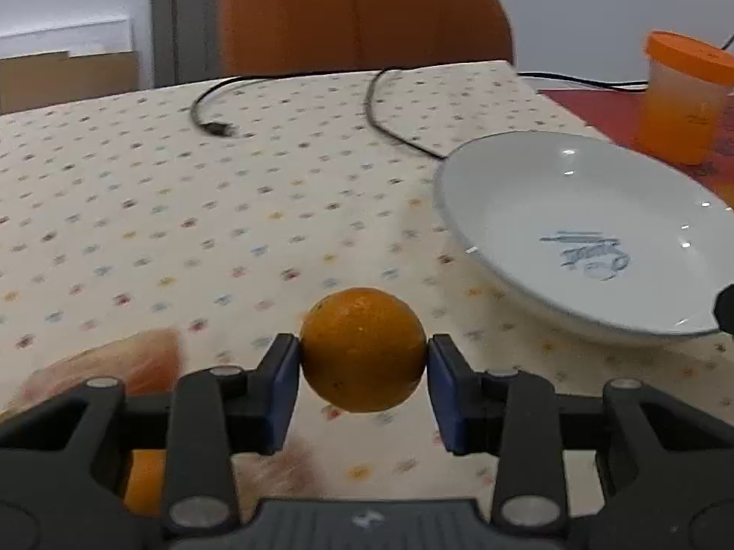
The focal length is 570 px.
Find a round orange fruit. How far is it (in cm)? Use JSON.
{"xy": [362, 338], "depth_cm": 13.1}
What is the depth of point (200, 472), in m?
0.068
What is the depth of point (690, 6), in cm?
88.6
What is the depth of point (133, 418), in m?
0.088
